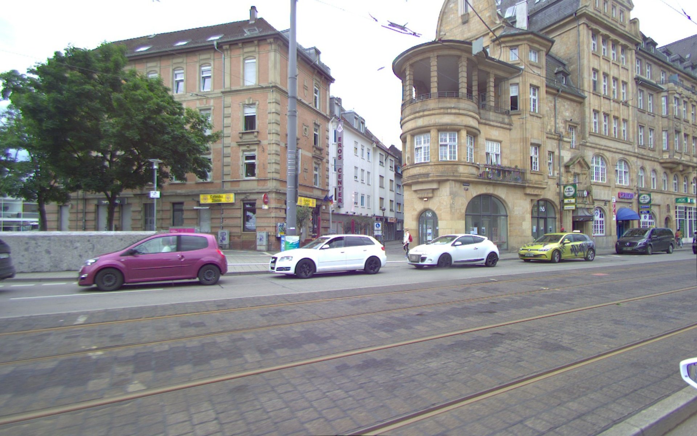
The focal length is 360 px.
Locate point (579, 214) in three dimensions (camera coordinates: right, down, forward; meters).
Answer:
(17.83, -0.42, 27.90)

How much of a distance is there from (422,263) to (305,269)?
5974 mm

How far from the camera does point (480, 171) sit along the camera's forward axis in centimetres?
2288

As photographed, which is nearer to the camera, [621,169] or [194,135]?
[194,135]

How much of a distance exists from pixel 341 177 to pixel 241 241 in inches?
521

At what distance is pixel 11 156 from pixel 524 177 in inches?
1498

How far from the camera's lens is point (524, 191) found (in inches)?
997

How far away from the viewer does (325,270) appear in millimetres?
13125

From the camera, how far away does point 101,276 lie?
896cm

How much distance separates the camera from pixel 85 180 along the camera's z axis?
807 inches

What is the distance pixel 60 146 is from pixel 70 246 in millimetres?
14226

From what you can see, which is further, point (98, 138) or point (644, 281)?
point (98, 138)

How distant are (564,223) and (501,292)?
24.3 metres

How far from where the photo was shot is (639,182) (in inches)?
1410

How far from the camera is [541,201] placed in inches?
1143

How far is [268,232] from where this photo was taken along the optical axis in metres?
26.9

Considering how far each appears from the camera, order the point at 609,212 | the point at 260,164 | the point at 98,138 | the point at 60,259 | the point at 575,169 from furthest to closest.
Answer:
the point at 609,212 > the point at 575,169 > the point at 260,164 > the point at 98,138 > the point at 60,259

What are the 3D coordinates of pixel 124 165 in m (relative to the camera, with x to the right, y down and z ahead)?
(-13.24, -3.09, 20.89)

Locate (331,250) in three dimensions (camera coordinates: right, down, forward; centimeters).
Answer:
(-65, 96, 1212)

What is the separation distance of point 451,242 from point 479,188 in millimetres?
9890

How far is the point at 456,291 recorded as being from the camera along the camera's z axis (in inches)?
307

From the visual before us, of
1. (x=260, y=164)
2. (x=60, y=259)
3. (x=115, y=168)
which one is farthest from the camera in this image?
(x=260, y=164)
